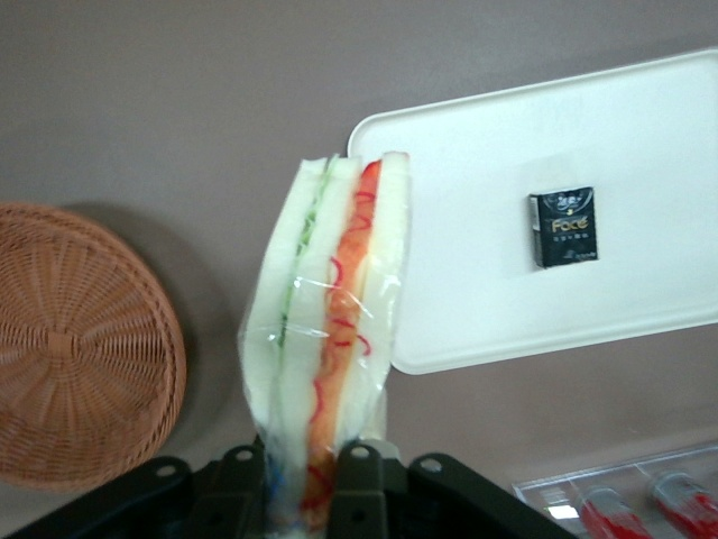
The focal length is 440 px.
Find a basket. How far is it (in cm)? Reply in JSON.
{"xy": [79, 348], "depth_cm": 45.3}
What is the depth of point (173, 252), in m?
0.451
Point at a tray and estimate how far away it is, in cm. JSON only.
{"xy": [628, 135], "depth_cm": 41.9}
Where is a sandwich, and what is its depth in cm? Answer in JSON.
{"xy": [325, 326], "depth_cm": 13.0}
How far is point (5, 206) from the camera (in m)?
0.390
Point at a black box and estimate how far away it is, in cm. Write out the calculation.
Location: (563, 226)
Opposite edges: (560, 191), (568, 264)
Apparent size = sqrt((568 - 560)**2 + (264 - 191)**2) = 73 px
Real size ~ 6.9 cm
Depth = focal length * real size / apparent size = 440 * 6.9 / 73 = 41.6 cm
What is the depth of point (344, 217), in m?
0.156
